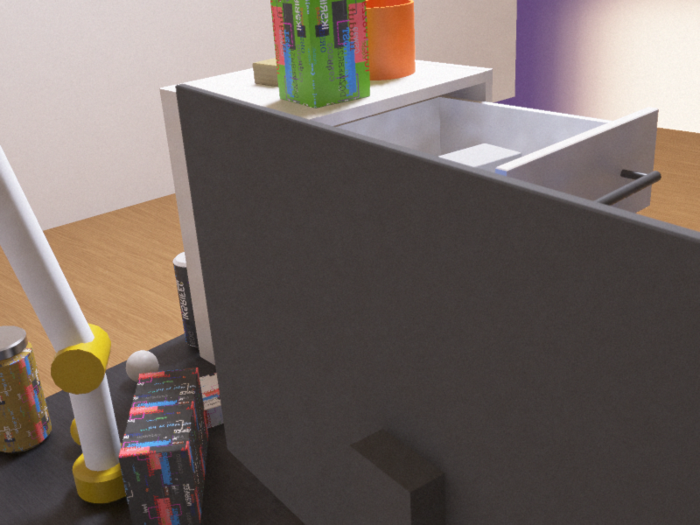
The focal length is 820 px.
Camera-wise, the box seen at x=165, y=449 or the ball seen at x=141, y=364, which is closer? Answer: The box
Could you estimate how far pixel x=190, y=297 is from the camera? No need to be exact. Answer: 1.14 metres
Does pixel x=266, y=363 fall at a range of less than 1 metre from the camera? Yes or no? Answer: Yes
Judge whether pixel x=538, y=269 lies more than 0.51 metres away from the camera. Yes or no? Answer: No
